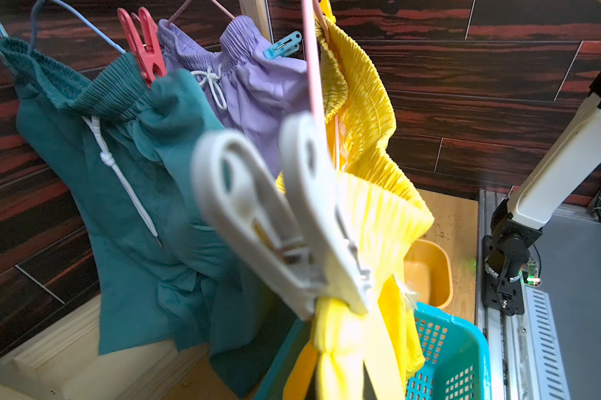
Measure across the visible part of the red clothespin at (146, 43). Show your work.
Real size ≈ 2.3 cm
Edge pixels: (131, 49), (157, 39)
Size in pixels = √((157 - 131)² + (49 - 39)²) = 28 px
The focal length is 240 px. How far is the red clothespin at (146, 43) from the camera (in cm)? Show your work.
Distance from the camera = focal length × real size / size in pixels = 240 × 2.3 / 28 = 19.7 cm
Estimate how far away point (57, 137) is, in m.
0.334
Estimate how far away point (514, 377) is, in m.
0.387
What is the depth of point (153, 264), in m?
0.423
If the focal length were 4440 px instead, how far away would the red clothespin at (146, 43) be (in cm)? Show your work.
Distance from the camera = focal length × real size / size in pixels = 4440 × 2.3 / 28 = 364.7 cm
